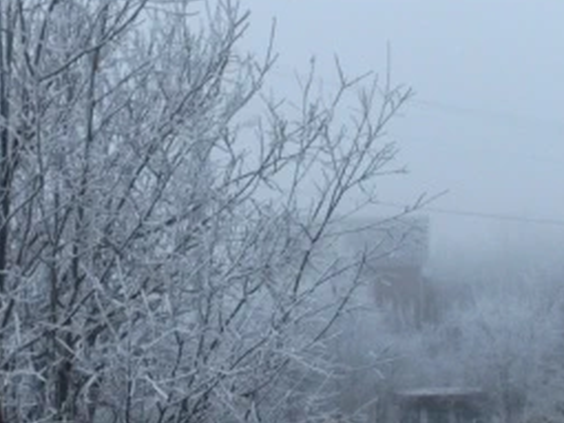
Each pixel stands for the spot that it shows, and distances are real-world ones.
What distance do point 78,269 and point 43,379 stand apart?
487mm

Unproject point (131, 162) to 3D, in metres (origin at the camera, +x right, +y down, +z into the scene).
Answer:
(-0.64, -0.21, 6.74)

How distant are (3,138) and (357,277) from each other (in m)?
1.85

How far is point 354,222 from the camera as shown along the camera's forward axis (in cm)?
794

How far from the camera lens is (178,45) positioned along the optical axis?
7.25m

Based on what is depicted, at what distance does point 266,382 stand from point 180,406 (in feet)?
1.38

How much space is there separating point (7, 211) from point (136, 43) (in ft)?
3.81

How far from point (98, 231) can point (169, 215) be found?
18.8 inches

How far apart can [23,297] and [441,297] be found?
44.6m

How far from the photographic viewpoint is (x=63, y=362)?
6.28 meters

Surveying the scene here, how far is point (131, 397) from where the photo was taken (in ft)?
21.5

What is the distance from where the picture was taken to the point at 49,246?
6508mm

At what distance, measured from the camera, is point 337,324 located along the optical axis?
7606 mm

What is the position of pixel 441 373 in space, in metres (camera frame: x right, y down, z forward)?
(3.97, 4.03, 38.86)

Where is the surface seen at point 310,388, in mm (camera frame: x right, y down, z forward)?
(150, 927, 8164)

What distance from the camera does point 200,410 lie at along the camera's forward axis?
676cm

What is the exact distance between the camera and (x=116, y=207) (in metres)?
6.63

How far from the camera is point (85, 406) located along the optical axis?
6540 mm
